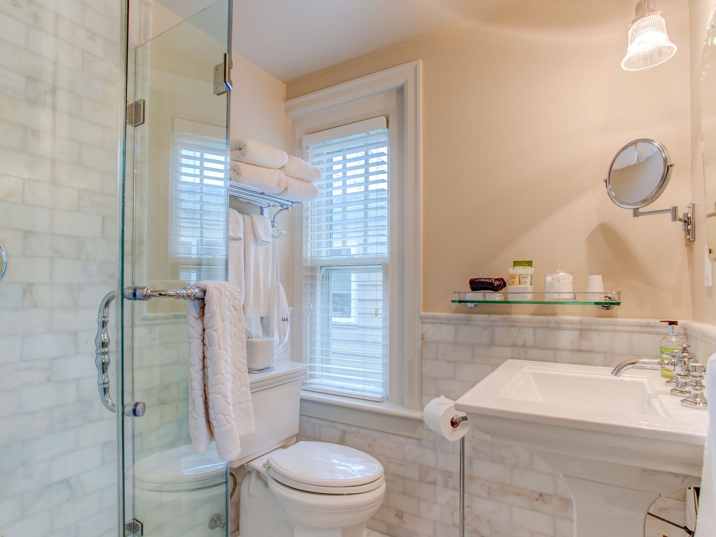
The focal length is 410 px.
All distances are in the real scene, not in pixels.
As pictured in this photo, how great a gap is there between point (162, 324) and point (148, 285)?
0.13 m

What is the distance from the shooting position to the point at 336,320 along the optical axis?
239 cm

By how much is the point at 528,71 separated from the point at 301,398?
198cm

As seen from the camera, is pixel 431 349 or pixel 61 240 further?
pixel 431 349

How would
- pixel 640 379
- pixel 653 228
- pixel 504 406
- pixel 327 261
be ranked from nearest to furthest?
pixel 504 406
pixel 640 379
pixel 653 228
pixel 327 261

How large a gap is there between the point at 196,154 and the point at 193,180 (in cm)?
9

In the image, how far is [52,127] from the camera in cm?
132

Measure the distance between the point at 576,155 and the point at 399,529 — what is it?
1.90 metres

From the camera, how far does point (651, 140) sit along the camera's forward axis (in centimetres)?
154

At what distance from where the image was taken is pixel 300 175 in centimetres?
214

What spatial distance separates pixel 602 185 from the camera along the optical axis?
5.56 feet

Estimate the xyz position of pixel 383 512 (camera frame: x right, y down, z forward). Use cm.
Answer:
(12, 121, 205)

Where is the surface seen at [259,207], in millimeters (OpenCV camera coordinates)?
(-540, -334, 2235)

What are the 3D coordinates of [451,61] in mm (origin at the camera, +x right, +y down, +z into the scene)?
(455, -1016, 2038)

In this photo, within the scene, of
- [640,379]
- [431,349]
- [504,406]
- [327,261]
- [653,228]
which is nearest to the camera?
[504,406]

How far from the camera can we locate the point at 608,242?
1.68 meters

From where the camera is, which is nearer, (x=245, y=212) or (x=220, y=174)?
(x=220, y=174)

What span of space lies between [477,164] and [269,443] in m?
1.64

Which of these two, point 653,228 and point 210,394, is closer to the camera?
point 210,394

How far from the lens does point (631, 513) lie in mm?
1027

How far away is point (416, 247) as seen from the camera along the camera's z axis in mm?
2077

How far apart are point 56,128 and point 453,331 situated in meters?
1.76

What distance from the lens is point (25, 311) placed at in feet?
4.12
